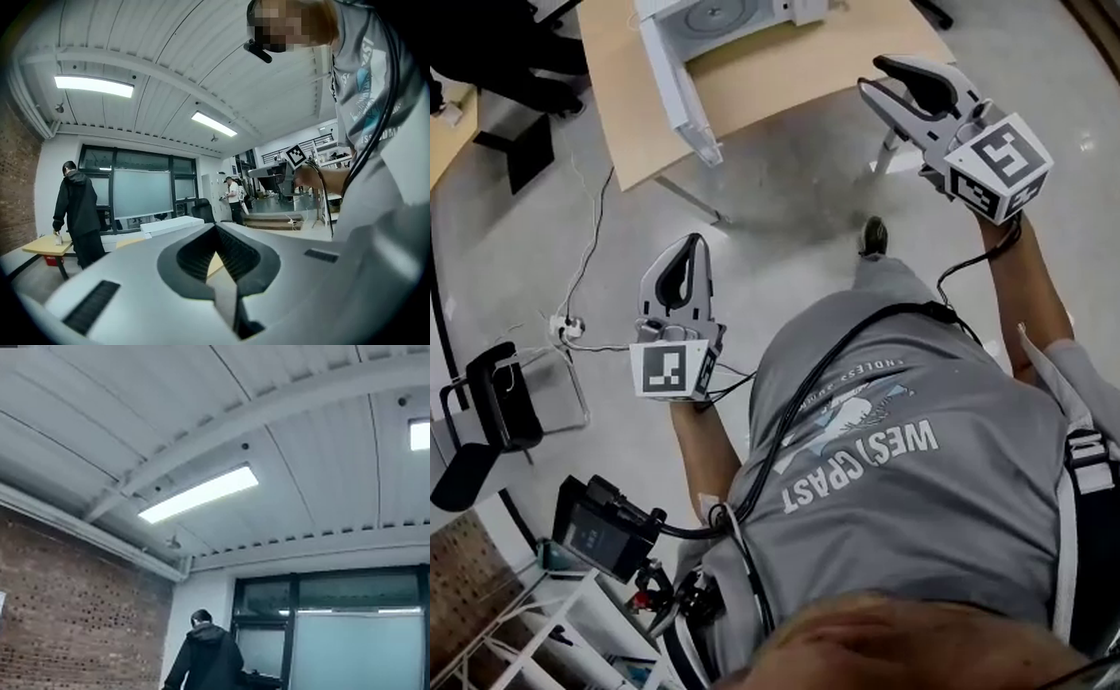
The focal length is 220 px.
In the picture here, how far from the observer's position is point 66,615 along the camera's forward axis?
85.61 inches

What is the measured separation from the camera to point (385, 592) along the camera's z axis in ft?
7.87

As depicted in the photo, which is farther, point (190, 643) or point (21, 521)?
point (21, 521)

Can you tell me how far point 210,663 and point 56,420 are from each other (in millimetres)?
2385

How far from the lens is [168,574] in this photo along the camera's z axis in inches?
135.29

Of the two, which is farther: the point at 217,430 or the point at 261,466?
the point at 261,466

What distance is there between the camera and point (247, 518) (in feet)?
9.03

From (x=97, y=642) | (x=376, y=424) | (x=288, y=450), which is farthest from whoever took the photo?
(x=97, y=642)

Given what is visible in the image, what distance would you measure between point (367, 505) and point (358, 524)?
1.191 ft

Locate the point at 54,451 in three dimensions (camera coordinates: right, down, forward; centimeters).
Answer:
(-149.9, -74.6, 197.9)

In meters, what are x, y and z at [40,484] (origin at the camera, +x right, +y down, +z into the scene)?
(-1.997, -0.542, 2.319)

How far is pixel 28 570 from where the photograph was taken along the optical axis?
6.683 feet

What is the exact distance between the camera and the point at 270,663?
2526 mm

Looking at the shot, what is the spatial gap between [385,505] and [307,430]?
1.23 metres

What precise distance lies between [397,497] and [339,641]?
1774 millimetres

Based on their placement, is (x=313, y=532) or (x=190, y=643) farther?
(x=313, y=532)

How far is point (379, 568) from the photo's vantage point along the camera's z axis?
2.59m

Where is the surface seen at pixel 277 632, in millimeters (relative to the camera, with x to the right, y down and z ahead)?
(911, 1518, 2742)

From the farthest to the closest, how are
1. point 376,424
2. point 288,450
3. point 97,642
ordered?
point 97,642 → point 288,450 → point 376,424

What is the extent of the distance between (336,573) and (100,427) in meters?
3.19

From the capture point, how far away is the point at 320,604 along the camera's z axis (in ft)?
9.01

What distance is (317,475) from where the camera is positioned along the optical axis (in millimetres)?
2048

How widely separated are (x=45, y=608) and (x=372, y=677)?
3955 millimetres
